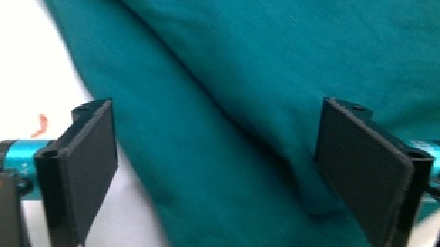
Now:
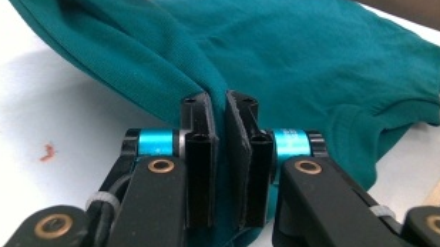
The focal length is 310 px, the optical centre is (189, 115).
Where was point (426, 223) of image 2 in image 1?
on the gripper
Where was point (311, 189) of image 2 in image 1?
on the gripper
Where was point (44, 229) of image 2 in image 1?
on the gripper
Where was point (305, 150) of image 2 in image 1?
on the gripper
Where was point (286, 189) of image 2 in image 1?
on the gripper
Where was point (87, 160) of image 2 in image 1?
hidden
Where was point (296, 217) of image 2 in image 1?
on the gripper
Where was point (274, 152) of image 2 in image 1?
on the gripper
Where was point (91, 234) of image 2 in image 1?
on the gripper
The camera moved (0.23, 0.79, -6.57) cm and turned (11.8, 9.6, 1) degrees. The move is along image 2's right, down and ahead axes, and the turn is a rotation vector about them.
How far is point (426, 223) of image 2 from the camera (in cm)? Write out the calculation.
Match in image 1: it moves with the camera, so can't triangulate
Depth by eye ~ 5.8 cm
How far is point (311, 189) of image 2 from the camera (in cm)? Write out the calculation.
Match in image 1: it moves with the camera, so can't triangulate
Depth by eye ~ 6.7 cm
